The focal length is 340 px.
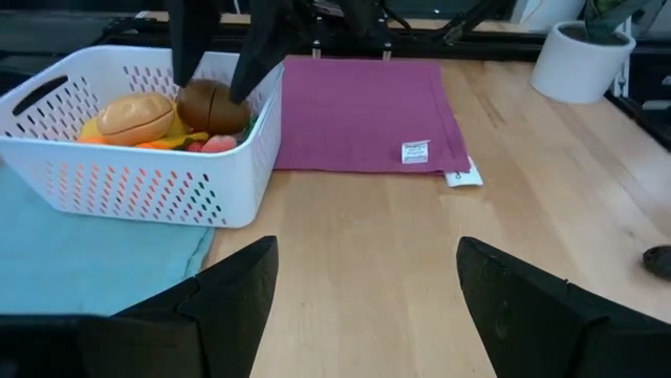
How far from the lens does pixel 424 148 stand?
1.103ft

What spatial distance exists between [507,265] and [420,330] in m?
0.159

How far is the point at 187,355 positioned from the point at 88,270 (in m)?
0.244

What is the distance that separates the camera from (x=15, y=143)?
0.213 m

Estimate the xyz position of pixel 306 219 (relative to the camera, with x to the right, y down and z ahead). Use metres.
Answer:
(-0.027, 0.023, 0.286)

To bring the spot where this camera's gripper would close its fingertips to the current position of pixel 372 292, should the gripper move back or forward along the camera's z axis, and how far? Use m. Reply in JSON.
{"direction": "forward", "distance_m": 0.132}

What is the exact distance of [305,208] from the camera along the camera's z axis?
295mm

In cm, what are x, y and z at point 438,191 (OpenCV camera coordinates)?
(9.3, -0.1, 31.7)

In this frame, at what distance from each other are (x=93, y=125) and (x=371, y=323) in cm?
28.7

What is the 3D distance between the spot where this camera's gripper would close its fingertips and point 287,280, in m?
0.150

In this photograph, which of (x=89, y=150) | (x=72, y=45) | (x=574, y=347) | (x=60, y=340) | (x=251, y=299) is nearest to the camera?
(x=60, y=340)

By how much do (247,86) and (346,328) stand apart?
0.591ft

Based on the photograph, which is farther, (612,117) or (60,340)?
(612,117)

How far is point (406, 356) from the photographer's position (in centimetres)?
21.1

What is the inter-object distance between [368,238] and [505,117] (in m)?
0.264

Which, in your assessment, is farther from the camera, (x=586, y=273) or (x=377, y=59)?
(x=377, y=59)

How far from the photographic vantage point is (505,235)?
283 mm

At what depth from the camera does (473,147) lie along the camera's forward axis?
0.368 meters

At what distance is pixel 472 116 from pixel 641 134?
19.9 centimetres

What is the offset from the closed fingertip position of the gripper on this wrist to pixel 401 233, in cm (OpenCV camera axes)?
(4.1, 1.5, 17.1)

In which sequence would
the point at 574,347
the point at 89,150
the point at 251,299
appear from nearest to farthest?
the point at 574,347 → the point at 251,299 → the point at 89,150

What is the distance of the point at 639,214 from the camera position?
0.306 m

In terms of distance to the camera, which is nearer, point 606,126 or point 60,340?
point 60,340

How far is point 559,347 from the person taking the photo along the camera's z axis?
6.3cm

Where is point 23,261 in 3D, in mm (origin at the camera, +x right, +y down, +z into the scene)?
(-229, 51, 245)

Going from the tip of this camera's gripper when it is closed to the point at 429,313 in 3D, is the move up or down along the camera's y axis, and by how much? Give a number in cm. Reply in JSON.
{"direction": "down", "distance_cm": 6.4}

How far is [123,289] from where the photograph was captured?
23.2cm
